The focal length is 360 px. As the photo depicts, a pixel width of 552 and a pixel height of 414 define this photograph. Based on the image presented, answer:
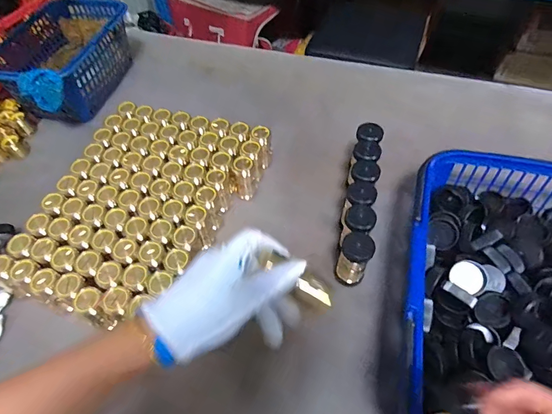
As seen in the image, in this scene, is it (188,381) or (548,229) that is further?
(548,229)

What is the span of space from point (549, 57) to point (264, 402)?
166.9 cm

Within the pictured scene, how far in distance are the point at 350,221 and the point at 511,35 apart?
4.812 feet

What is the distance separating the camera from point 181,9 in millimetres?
1414

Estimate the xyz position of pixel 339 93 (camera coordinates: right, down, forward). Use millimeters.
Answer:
(113, -204, 671)

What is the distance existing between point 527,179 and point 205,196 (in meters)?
0.391

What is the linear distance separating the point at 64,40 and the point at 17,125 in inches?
9.38

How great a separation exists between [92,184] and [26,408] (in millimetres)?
291

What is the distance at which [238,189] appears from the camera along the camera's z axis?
0.529 metres

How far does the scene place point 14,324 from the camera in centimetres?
42.1

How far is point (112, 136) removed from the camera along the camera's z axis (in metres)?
0.523

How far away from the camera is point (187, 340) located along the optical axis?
261 millimetres

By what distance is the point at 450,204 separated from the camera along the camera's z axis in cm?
45.4

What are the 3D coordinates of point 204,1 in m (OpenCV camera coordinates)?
(-0.285, -0.807, 1.422)

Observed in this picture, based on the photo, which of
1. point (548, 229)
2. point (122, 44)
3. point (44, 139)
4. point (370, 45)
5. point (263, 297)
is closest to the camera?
point (263, 297)

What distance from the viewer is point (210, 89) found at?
2.242 feet

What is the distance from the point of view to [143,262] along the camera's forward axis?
16.29 inches

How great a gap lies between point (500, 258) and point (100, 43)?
65.1 cm

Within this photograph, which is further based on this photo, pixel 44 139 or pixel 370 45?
pixel 370 45

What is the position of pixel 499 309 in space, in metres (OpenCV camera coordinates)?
(0.220, 0.103, 0.379)

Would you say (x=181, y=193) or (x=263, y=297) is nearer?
(x=263, y=297)

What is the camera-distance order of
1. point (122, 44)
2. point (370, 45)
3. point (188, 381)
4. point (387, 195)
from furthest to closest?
point (370, 45), point (122, 44), point (387, 195), point (188, 381)

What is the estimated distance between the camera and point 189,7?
1.418 meters
